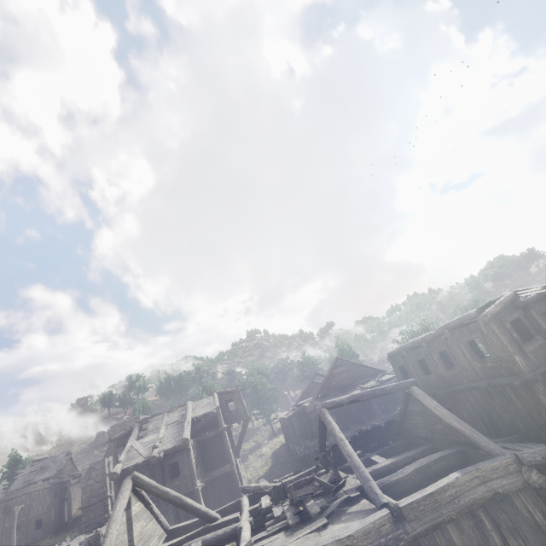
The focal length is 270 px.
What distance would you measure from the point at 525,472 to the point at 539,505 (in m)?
0.87

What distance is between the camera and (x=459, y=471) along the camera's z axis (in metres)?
9.00

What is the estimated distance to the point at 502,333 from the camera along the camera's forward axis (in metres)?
11.6

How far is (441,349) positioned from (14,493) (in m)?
51.2

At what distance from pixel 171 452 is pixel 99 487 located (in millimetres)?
19588

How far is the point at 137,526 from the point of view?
38.7ft

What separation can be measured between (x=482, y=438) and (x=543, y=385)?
3.36 meters

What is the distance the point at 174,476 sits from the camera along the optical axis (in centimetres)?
2280

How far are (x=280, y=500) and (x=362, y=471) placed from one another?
15.0 feet

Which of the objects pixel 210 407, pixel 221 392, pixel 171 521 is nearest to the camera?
pixel 171 521

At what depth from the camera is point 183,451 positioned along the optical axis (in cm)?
1991

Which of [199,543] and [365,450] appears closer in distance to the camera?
[199,543]

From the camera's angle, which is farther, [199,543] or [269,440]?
[269,440]

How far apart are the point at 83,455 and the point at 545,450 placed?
10487 cm

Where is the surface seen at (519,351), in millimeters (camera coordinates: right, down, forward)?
(10206, 3272, 11320)

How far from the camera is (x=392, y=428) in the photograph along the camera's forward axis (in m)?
16.2

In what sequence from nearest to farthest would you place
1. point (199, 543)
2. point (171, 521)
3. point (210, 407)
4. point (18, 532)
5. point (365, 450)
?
point (199, 543)
point (365, 450)
point (171, 521)
point (210, 407)
point (18, 532)

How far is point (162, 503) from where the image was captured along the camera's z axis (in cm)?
1814

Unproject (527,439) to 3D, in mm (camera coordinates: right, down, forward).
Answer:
(10625, 6959, 11391)

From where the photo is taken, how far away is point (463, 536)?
7977mm

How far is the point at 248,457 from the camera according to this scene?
34.5 meters

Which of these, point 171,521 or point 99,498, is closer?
point 171,521

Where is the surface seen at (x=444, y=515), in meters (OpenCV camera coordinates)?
(5.12, 7.22, 8.12)
